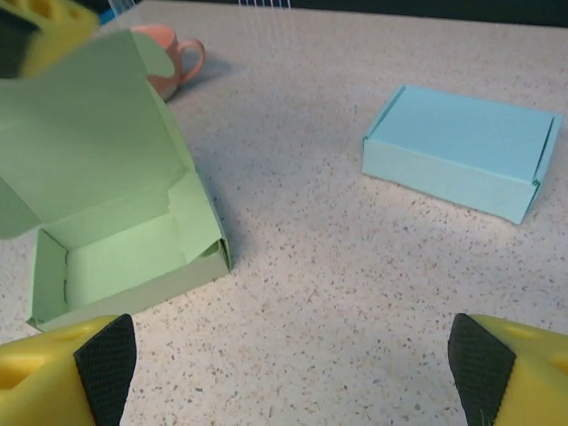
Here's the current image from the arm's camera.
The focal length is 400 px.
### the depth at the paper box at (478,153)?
33.9 cm

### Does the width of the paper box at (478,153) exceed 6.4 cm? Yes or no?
yes

